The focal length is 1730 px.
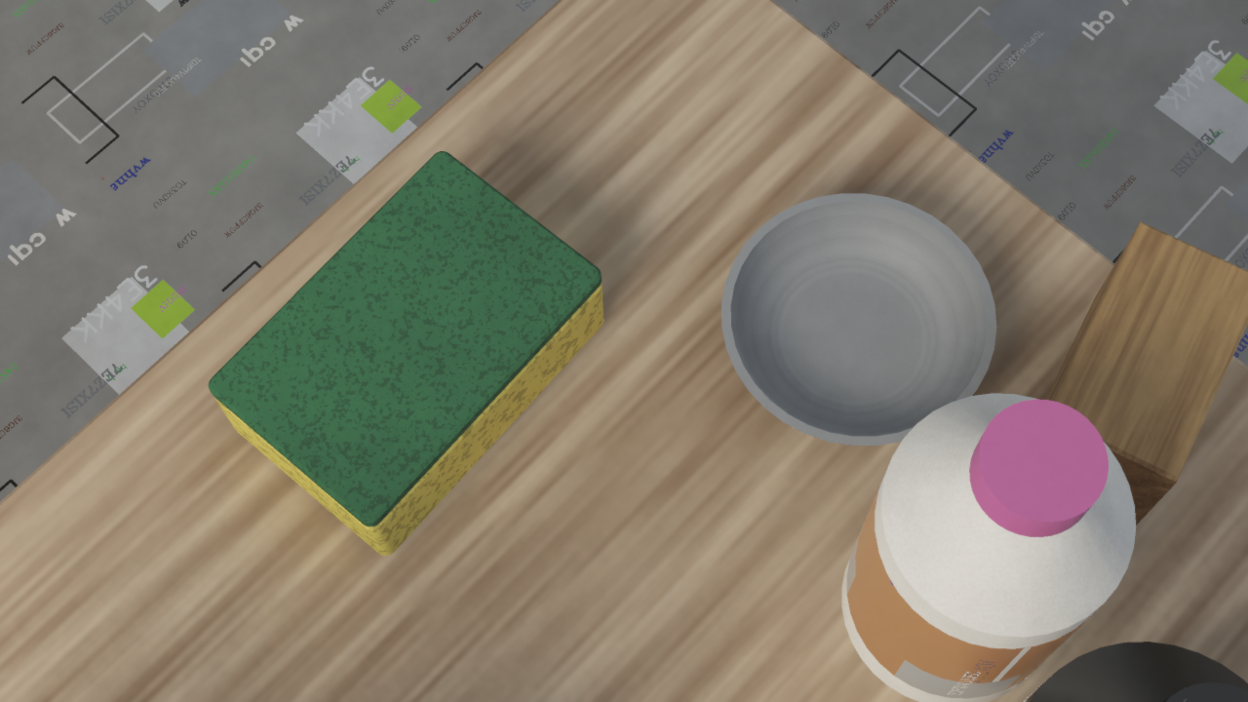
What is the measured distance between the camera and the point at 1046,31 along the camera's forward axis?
4.956 ft

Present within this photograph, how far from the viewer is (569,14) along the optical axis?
2.002 feet

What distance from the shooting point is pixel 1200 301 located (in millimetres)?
503

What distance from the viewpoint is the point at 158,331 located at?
1413mm

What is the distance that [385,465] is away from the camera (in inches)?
19.98

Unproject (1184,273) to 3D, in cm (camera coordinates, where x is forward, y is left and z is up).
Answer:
(50.7, -16.4, 2.3)

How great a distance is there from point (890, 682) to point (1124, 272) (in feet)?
0.458

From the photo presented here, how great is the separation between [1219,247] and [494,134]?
996mm

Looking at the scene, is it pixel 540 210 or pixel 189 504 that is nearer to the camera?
pixel 189 504

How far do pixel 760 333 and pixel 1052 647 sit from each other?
14.7 cm

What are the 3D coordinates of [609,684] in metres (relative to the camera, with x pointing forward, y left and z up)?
(0.521, 0.004, -0.101)

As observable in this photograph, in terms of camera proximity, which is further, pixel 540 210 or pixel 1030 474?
pixel 540 210

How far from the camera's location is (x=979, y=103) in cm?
148.4

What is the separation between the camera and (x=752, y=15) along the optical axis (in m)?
0.609

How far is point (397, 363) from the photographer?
520 millimetres

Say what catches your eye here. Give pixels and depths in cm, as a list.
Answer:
- bowl [857, 318]: 56.1 cm
- block [1154, 356]: 49.7 cm

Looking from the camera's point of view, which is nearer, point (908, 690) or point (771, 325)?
point (908, 690)

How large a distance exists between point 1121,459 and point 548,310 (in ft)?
0.568
